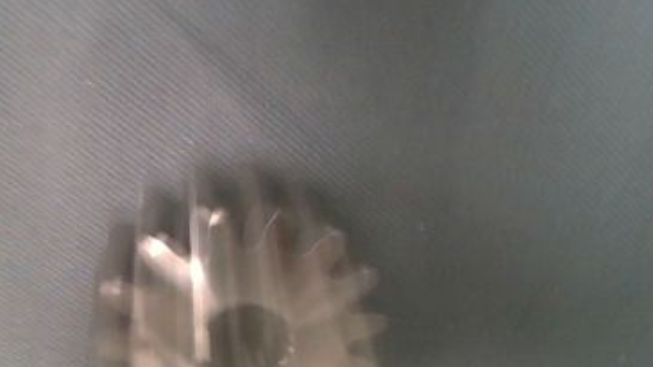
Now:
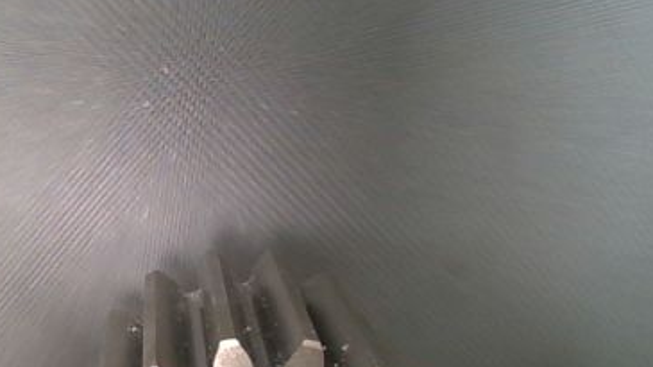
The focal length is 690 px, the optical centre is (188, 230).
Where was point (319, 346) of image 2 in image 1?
moved
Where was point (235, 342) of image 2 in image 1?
moved
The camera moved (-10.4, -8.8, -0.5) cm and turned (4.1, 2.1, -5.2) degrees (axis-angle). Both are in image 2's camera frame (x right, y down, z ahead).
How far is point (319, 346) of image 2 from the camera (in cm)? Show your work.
Match in image 1: it moved, so can't triangulate
Estimated depth ≈ 7.1 cm
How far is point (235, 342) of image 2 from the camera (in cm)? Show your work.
Match in image 1: it moved, so can't triangulate
Estimated depth ≈ 7.2 cm
